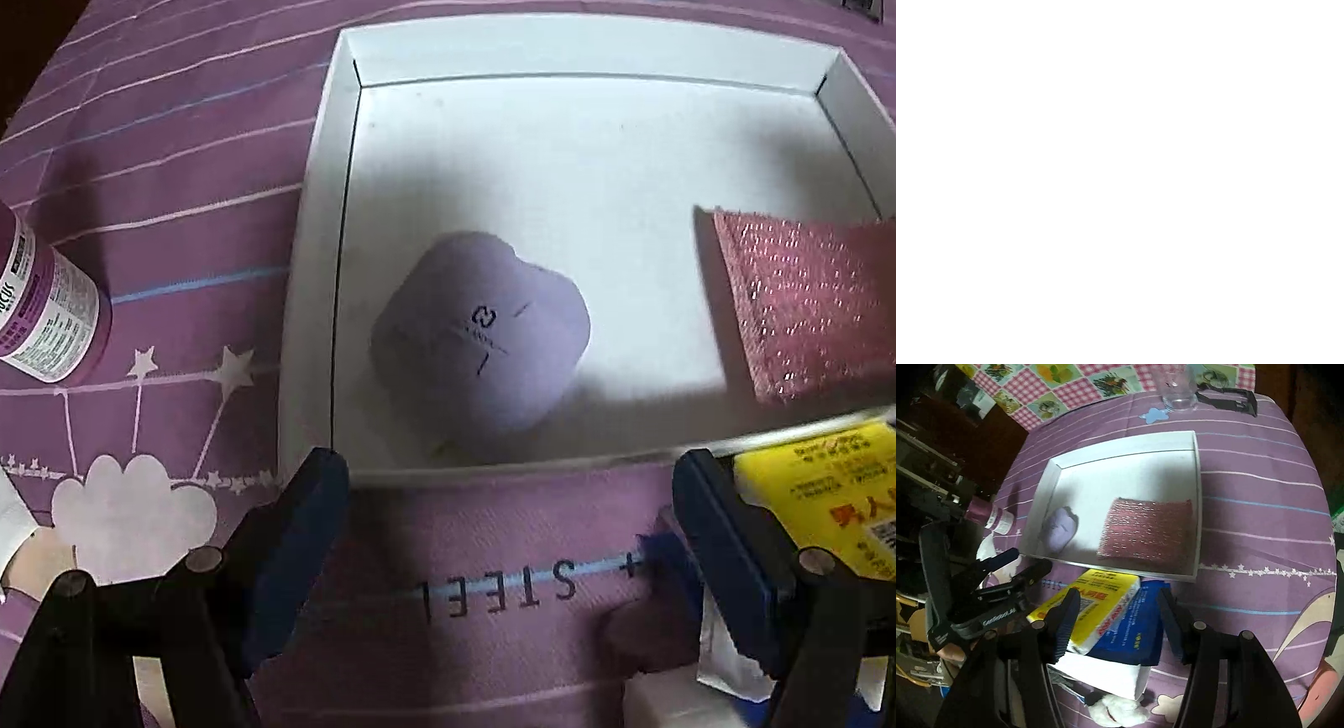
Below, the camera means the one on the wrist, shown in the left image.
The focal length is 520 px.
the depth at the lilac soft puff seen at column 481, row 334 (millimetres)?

163 mm

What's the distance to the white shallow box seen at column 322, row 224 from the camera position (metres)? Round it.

0.18 m

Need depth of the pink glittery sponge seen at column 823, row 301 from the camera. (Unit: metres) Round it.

0.15 m

